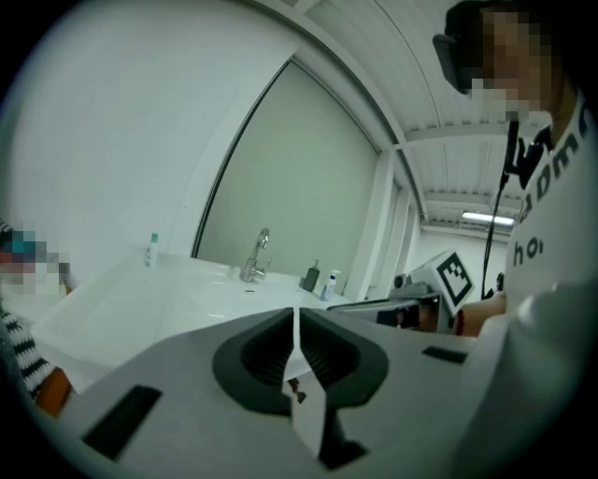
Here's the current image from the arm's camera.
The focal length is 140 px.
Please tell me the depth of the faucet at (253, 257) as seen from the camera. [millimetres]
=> 613 millimetres
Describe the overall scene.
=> A wide fisheye view looks past a gripper toward a white basin with a metal tap and a few bottles, set against a pale wall and a large mirror or glass panel. On the right, a person in a white top with dark lettering is beside a device carrying a black-and-white square marker. Another person is partly visible at the left edge.
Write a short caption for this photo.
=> Gripper view of a white washroom sink
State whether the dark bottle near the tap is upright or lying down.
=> The dark bottle is standing upright.
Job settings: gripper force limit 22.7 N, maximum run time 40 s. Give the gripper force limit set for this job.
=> 22.7 N
